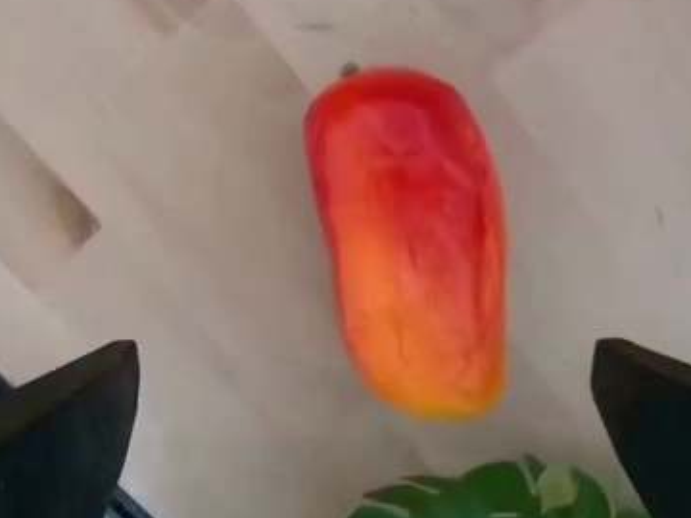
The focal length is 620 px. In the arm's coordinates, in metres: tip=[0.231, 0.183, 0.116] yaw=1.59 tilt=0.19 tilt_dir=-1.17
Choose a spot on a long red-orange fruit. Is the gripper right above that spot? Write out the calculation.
Long red-orange fruit: at (402, 165)
Going straight down, the gripper lands at: (386, 224)
Offset right in the image ≈ 0.002 m
Offset up in the image ≈ 0.016 m
Image right, in the arm's axes = (cos(yaw), sin(yaw)) = (cos(1.59), sin(1.59)) = (-0.019, 1.000)
Image up, in the arm's axes = (-sin(yaw), cos(yaw)) = (-1.000, -0.019)
Move = offset right · image right + offset up · image up = 0.002 · (-0.019, 1.000) + 0.016 · (-1.000, -0.019) = (-0.016, 0.002) m
New position = tip + move = (0.231, 0.183) + (-0.016, 0.002) = (0.215, 0.185) m
Length of the move = √((-0.016)² + 0.002²) = 0.016 m
Lined up (within 0.02 m)? 0.016 < 0.02, so yes
